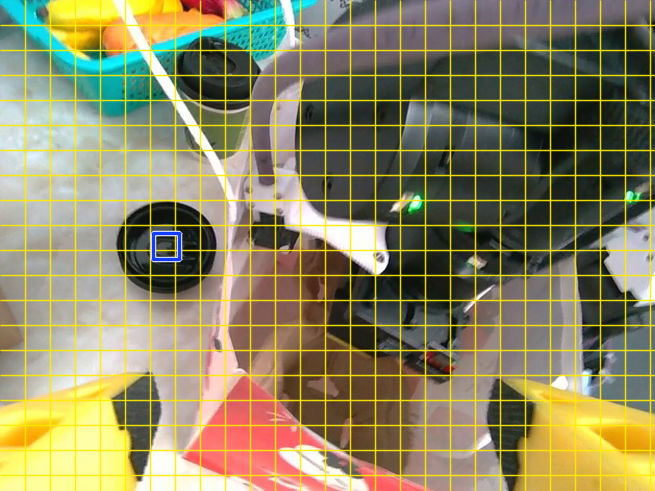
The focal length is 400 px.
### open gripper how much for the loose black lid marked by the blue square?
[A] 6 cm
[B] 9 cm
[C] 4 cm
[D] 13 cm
B

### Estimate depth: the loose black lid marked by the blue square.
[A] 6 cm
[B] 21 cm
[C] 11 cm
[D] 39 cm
D

